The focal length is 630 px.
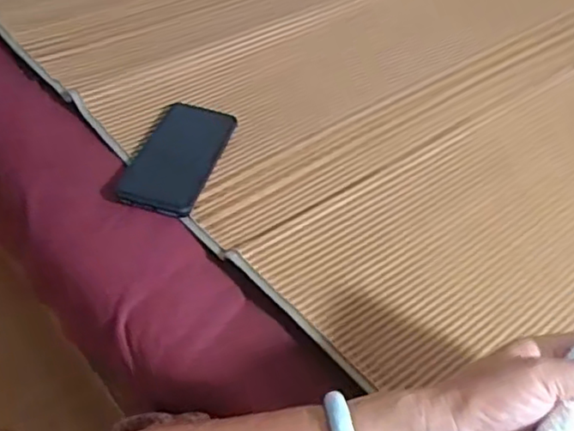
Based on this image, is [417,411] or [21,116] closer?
[417,411]

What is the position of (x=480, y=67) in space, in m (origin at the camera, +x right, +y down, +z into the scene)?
(0.258, -0.197, 0.841)

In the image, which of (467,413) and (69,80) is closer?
(467,413)

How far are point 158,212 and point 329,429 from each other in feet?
1.058

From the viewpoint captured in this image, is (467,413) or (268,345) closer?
(467,413)

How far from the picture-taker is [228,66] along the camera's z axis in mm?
808

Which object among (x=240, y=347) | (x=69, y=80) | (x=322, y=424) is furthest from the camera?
(x=69, y=80)

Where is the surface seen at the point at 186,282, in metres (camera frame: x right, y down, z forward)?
(-0.092, 0.061, 0.580)

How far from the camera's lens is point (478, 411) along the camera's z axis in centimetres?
34.4

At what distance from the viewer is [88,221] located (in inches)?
25.10

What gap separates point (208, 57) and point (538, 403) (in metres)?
0.609

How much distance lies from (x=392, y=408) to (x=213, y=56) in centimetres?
57.3

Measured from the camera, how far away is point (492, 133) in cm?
75.7

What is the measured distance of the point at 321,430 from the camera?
0.371 m

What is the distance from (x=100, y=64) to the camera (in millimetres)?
751

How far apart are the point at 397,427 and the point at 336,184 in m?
0.359

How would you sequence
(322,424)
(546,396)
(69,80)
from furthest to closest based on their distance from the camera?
(69,80)
(322,424)
(546,396)

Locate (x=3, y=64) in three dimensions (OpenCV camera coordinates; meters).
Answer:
(-0.338, -0.180, 0.762)

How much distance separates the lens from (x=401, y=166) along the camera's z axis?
0.710 m

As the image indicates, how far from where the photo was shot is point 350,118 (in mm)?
748

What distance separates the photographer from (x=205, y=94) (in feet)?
2.489

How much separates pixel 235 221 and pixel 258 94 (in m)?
0.229

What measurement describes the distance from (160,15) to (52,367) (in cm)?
61.9
